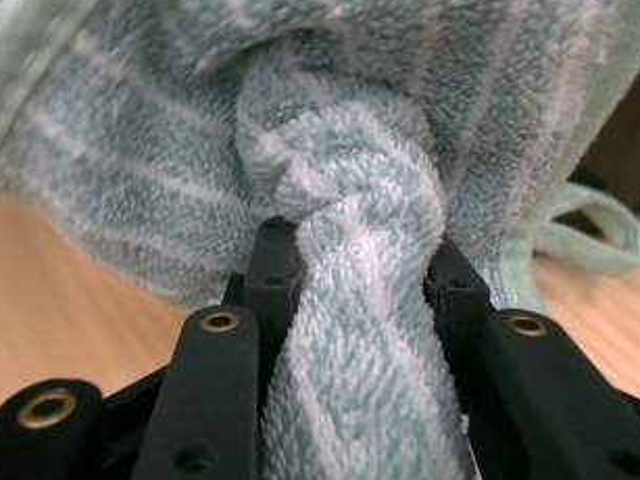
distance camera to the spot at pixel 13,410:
0.056 m
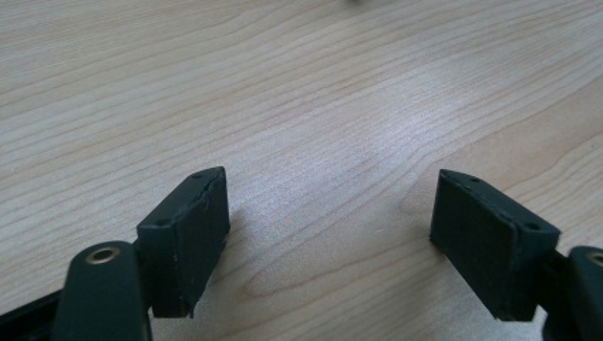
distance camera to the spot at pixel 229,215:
0.109 m
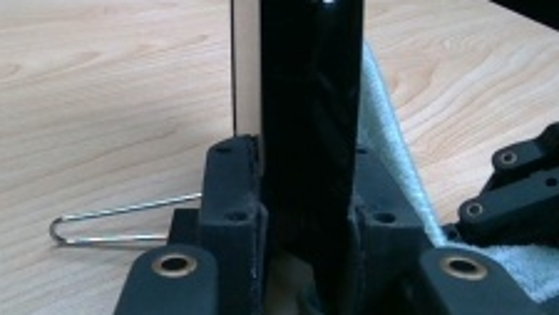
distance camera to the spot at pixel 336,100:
0.076 m
